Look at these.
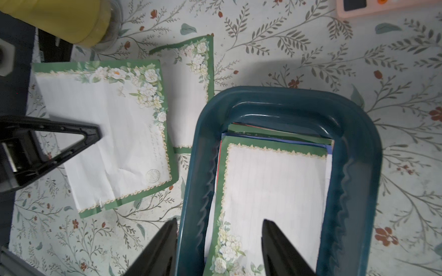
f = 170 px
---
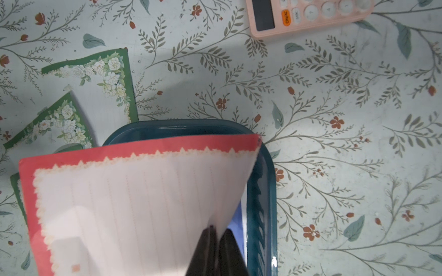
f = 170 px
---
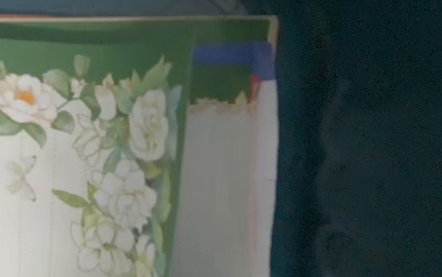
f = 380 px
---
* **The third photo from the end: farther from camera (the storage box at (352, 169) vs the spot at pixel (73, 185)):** spot at pixel (73, 185)
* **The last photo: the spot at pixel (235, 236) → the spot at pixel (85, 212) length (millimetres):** 43
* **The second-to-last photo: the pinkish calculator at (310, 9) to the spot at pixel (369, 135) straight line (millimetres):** 152
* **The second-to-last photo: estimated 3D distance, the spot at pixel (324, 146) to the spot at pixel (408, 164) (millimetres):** 96
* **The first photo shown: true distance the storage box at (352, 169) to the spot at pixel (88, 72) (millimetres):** 284
